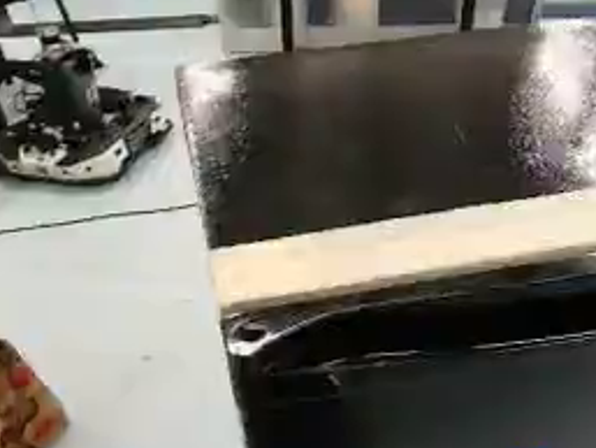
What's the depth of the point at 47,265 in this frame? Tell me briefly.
About 168.7 cm from the camera.
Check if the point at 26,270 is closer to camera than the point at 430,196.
Nope
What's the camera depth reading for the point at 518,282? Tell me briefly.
The point at 518,282 sits about 25.9 cm away.
